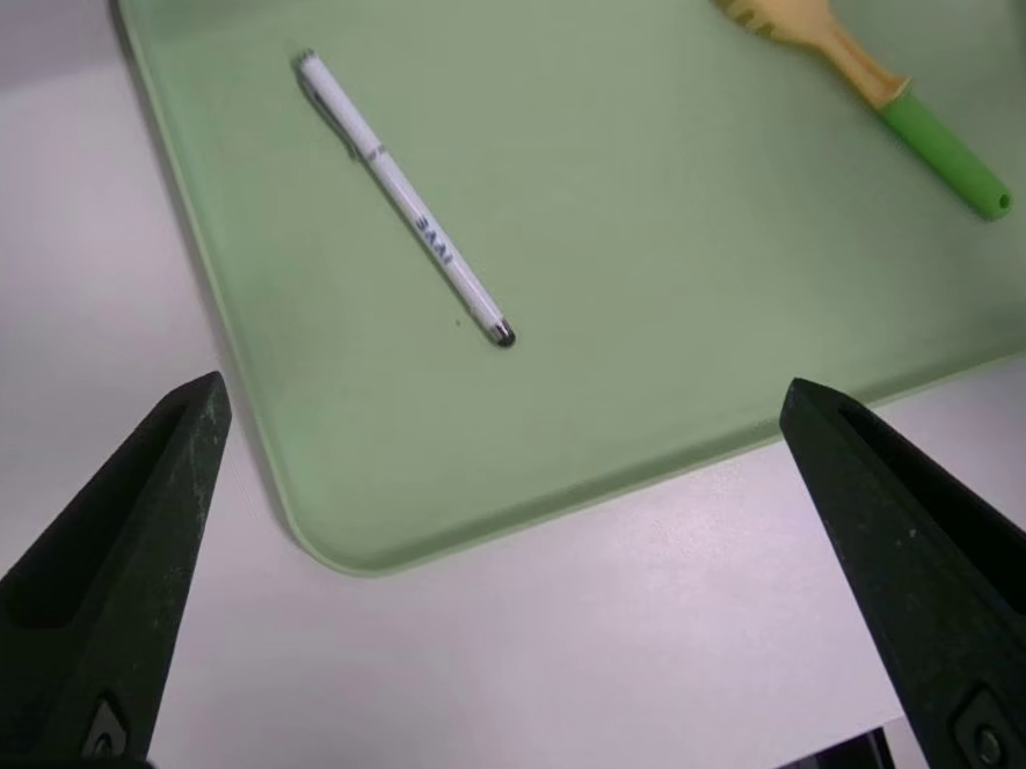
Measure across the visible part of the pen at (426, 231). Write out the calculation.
Physical size: about 14.0 cm
Endpoints: (299, 57), (510, 346)
Apparent size = sqrt((510 - 299)^2 + (346 - 57)^2) = 358 px
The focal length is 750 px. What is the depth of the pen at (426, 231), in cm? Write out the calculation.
Depth = focal length * physical size / apparent size = 750 * 14.0 / 358 = 29.3 cm
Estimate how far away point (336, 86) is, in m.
0.291
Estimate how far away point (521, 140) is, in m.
0.309
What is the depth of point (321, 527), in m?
0.301
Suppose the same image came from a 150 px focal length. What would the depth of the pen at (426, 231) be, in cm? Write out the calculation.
Depth = focal length * physical size / apparent size = 150 * 14.0 / 358 = 5.9 cm
